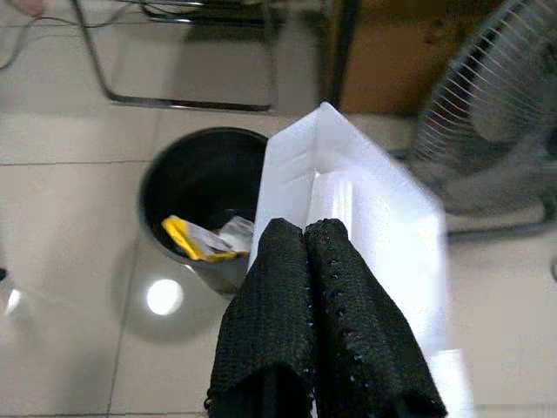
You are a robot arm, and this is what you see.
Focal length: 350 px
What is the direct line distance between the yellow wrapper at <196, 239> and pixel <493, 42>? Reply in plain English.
roughly 52.8 cm

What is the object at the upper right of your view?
An electric fan

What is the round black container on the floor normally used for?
It is normally used for holding rubbish.

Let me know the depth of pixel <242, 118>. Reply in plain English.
I'd estimate 93.8 cm.

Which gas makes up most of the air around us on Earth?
Nitrogen

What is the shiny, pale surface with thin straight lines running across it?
A tiled floor

